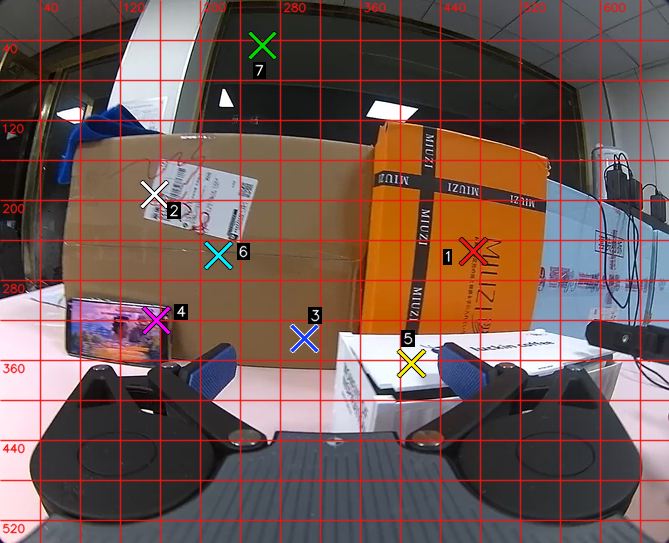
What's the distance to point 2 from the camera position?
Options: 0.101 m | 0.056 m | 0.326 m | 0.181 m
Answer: 0.326 m
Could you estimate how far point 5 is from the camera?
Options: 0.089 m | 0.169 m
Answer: 0.169 m
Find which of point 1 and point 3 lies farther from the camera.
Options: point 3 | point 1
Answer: point 3
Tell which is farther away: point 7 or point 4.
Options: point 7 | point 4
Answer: point 7
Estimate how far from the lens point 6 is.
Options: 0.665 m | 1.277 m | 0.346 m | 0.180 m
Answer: 0.346 m
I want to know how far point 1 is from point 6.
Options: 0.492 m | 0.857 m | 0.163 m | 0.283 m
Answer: 0.283 m
